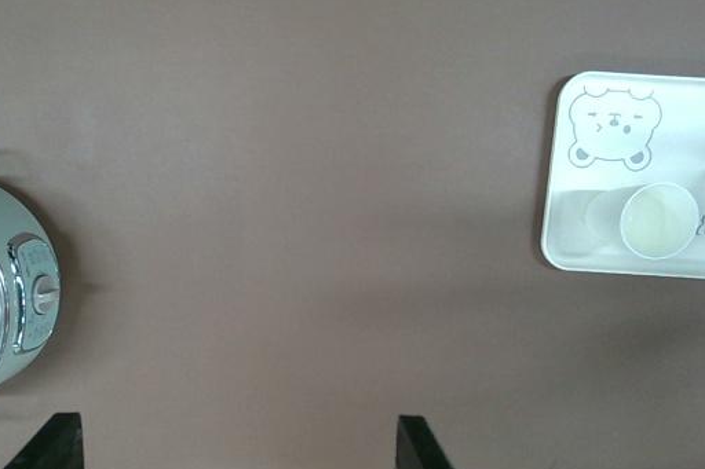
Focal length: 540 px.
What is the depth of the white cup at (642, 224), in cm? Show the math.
Real size ≈ 7.1 cm
Opposite edges: (642, 186), (642, 257)
Size in the image = 257 - 186 = 71 px
Depth = focal length * real size / size in the image = 540 * 7.1 / 71 = 54.0 cm
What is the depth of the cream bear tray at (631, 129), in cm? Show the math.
Real size ≈ 22.3 cm
Opposite edges: (624, 273), (636, 74)
Size in the image = sqrt((636 - 624)^2 + (273 - 74)^2) = 199 px
Depth = focal length * real size / size in the image = 540 * 22.3 / 199 = 60.5 cm
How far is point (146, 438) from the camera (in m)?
0.647
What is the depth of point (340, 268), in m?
0.620
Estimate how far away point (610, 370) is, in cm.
62.8
